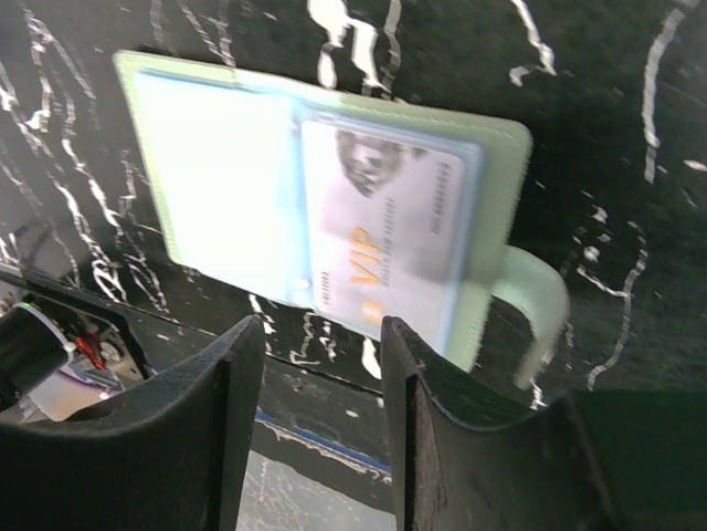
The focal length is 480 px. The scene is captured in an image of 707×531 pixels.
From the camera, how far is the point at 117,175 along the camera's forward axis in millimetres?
241

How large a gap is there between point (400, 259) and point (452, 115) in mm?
53

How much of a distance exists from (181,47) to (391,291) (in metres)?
0.119

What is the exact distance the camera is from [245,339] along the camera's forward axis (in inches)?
4.66

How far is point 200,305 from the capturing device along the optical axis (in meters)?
0.277

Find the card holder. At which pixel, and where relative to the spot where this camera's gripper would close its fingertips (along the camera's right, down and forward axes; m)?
[206,154], offset (-0.050, -0.065, 0.046)

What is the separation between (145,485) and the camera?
0.190ft

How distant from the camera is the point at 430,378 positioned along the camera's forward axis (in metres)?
0.091

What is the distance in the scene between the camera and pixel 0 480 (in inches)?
1.49

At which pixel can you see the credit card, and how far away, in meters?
[384, 237], 0.168 meters

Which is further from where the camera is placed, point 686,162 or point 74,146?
point 74,146

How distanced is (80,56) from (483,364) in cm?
21.5

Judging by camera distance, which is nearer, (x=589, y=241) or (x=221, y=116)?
(x=589, y=241)

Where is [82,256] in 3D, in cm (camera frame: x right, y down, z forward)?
(-18.1, -0.6, 31.4)

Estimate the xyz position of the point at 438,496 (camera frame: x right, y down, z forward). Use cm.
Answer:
(1.1, 3.1, 6.5)

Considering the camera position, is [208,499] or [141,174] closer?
[208,499]

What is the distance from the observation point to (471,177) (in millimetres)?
142

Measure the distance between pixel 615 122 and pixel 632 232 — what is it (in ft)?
0.108

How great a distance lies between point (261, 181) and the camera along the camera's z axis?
7.40 inches
